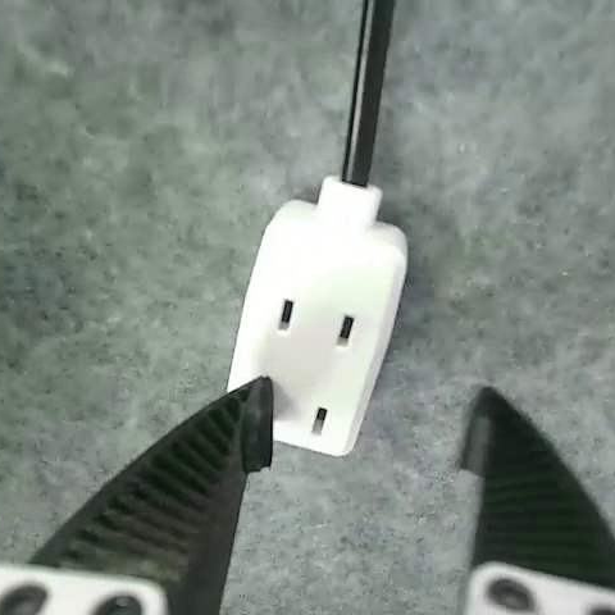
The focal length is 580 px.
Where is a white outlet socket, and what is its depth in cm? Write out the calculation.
Pixel: (317, 328)
Opposite edges: (246, 293), (392, 331)
Size in pixels = √((392 - 246)² + (331 - 293)²) = 151 px
Actual size ≈ 3.2 cm
Distance = focal length × actual size / size in pixels = 580 × 3.2 / 151 = 12.3 cm
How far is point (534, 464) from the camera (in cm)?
10.1
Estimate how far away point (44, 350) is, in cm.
14.0
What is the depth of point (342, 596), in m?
0.174
